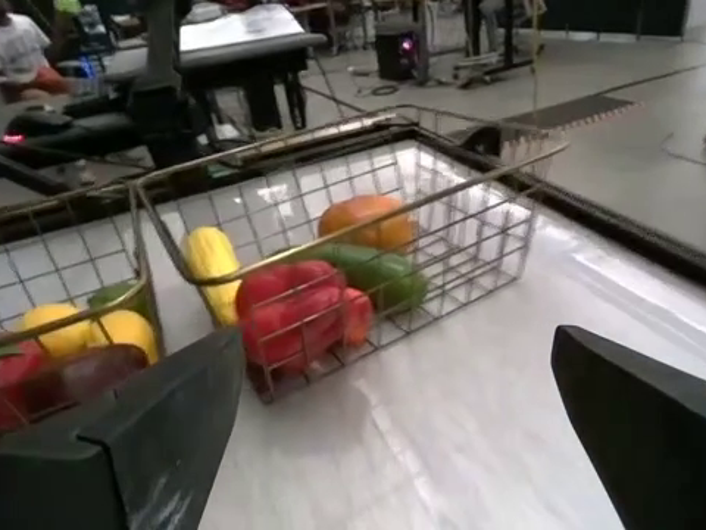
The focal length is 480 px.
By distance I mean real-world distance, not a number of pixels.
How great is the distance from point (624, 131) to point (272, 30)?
2608mm

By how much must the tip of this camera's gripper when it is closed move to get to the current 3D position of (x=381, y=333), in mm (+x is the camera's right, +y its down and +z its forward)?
(11, 35, 264)

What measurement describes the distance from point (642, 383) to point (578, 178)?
264.7 centimetres

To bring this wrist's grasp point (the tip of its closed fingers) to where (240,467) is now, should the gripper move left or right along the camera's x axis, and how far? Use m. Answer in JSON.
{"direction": "left", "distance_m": 0.079}

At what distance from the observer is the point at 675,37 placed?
173.30 inches

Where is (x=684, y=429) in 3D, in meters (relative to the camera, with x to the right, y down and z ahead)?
(0.049, 0.024, 0.068)

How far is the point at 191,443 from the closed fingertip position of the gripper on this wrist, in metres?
0.050

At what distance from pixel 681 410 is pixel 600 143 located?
10.342 ft

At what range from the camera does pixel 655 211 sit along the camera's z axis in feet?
6.801

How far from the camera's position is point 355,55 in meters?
5.253

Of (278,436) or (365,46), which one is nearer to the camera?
(278,436)

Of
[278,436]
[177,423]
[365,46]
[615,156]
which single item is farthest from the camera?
[365,46]

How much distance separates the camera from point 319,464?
27.7 centimetres

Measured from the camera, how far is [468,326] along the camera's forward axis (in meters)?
0.367

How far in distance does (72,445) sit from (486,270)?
1.317 ft

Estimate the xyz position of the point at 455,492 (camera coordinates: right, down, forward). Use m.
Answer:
(0.055, 0.121, 0.250)

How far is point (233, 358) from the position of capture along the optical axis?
0.321 feet

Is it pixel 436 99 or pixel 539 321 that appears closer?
pixel 539 321

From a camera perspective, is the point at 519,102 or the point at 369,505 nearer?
the point at 369,505

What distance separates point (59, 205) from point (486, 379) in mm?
645

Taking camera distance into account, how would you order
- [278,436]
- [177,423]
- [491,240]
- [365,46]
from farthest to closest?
[365,46] > [491,240] > [278,436] > [177,423]

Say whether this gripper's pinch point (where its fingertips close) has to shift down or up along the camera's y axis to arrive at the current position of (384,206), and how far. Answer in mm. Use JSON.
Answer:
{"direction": "up", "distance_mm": 71}

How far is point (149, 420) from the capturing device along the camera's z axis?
6.6cm

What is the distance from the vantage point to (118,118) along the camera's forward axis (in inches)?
37.57

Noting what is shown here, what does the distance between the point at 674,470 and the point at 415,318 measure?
0.312 m

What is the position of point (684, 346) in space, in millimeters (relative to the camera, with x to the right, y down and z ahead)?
(224, 55, 316)

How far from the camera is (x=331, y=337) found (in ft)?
1.044
